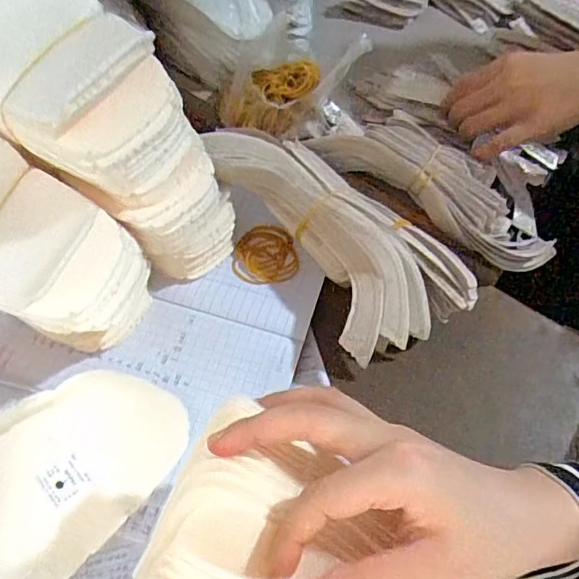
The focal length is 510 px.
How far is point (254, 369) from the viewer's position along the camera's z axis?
1.313 ft

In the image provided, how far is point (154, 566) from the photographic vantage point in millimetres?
210

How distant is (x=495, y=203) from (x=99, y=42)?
34.4cm

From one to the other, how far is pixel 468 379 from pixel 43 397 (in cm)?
32.4

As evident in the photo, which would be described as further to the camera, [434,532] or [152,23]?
[152,23]

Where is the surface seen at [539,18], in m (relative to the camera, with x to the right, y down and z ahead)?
(0.339, -0.367, 0.692)

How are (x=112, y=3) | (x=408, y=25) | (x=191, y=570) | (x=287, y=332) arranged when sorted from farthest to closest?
(x=408, y=25) > (x=112, y=3) > (x=287, y=332) > (x=191, y=570)

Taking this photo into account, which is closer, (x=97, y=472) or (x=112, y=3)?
(x=97, y=472)

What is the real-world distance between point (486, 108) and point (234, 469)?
40.0cm

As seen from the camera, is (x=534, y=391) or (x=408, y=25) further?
(x=408, y=25)

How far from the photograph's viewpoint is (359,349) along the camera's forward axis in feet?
1.247

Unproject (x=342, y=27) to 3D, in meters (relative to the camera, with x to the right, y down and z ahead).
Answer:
(0.069, -0.346, 0.674)

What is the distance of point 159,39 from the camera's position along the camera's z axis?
544 mm

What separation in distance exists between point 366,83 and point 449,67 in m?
0.097

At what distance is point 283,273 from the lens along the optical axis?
44.6 cm

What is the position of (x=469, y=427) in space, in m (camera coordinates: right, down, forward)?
(0.143, 0.109, 0.403)

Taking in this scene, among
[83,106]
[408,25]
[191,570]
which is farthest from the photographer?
[408,25]

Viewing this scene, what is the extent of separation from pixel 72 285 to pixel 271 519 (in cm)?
16.4

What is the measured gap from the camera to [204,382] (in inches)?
15.46

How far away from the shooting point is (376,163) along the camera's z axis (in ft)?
1.551

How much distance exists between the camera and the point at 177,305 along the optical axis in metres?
0.423

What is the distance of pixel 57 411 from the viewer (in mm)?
331

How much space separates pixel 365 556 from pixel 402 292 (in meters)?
0.213
